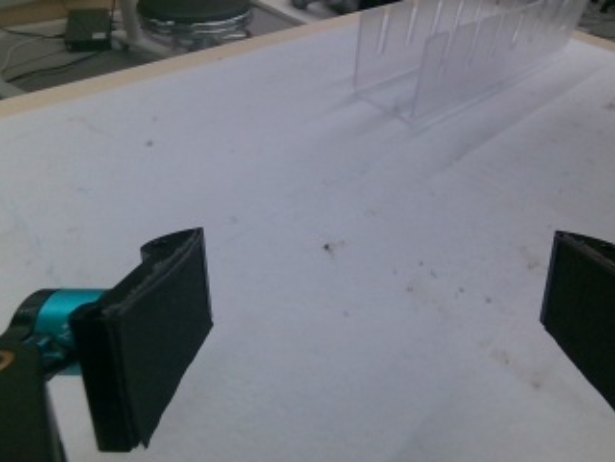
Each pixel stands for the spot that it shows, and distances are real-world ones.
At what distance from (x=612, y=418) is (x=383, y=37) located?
312mm

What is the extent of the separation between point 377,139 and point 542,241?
0.142m

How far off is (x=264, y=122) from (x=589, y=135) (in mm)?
280

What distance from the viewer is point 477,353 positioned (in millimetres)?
190

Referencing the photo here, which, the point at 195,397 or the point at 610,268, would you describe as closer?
the point at 610,268

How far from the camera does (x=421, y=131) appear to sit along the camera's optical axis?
0.335m

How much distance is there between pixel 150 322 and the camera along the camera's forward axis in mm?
73

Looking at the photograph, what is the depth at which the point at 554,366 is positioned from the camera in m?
0.186

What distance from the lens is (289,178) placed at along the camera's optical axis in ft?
0.932

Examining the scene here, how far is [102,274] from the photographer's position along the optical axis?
8.59 inches

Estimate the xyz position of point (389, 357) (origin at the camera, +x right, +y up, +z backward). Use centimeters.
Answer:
(3.7, -5.8, -18.8)

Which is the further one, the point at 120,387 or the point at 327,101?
the point at 327,101

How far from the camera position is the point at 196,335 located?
0.091 metres

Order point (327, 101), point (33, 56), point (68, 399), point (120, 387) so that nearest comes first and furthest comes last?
point (120, 387) < point (68, 399) < point (327, 101) < point (33, 56)

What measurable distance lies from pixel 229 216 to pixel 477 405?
166 mm

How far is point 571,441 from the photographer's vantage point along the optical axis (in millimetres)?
161

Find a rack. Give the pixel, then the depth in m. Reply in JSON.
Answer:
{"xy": [466, 47], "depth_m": 0.332}

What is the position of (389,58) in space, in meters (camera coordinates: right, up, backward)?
(0.073, 0.153, -0.367)
